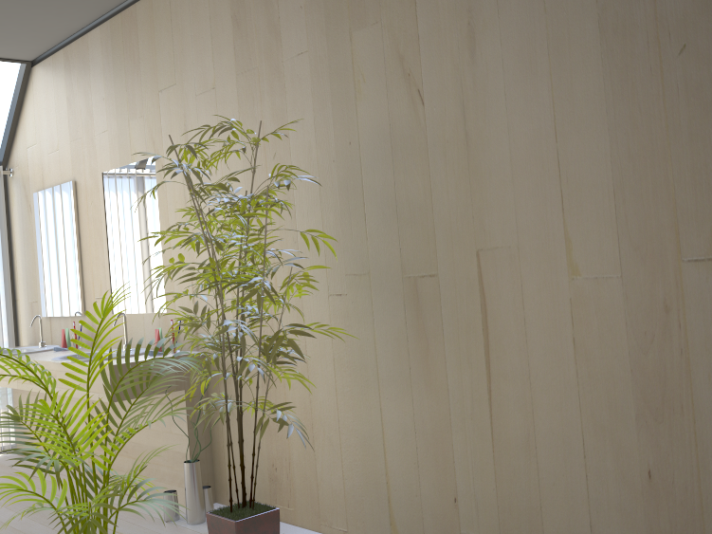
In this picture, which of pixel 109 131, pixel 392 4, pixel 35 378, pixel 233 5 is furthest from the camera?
pixel 109 131

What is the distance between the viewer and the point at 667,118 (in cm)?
241

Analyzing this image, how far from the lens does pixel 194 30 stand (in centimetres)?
421

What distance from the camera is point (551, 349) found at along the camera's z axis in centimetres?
275

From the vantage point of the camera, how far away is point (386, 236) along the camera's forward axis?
3.28 m

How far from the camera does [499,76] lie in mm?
2837

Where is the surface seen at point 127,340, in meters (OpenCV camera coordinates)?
(-1.27, 0.40, 4.62)

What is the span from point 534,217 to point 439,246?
1.40ft

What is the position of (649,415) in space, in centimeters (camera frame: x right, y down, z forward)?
(87, 44, 251)

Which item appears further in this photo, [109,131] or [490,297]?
[109,131]

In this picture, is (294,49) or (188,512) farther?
(188,512)

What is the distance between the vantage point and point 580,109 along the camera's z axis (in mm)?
2619

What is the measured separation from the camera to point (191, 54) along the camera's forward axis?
424cm

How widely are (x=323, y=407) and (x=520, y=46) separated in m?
1.72

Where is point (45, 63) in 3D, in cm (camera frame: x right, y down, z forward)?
(-210, -138, 559)

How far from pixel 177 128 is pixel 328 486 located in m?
2.01

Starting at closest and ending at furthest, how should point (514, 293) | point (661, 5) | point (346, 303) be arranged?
point (661, 5) < point (514, 293) < point (346, 303)

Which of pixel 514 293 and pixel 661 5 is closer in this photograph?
pixel 661 5

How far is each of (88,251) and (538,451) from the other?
342 centimetres

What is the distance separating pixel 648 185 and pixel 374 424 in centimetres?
148

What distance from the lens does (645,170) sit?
2476 mm

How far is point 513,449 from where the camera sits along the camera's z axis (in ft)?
9.48

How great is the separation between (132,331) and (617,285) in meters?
3.14
